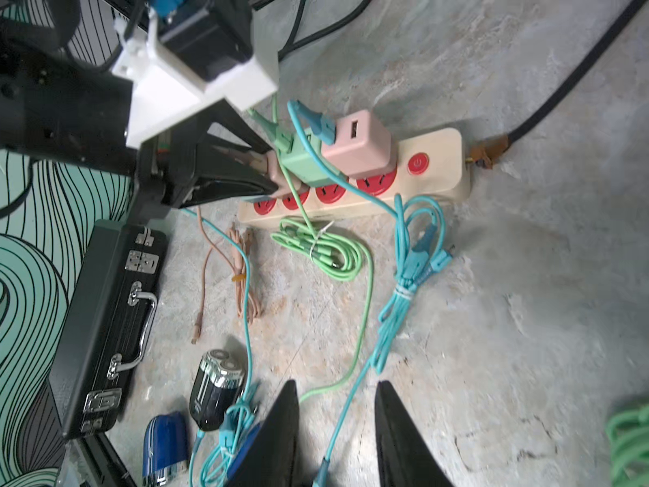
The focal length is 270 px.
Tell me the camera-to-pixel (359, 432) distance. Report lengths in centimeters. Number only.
21.7
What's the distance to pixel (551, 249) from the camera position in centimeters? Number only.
16.9
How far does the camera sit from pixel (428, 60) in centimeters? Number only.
24.5
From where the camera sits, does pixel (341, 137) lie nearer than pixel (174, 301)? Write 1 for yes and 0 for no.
1
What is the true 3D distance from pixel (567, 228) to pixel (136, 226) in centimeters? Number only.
52.7
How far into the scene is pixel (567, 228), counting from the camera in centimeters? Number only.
16.6
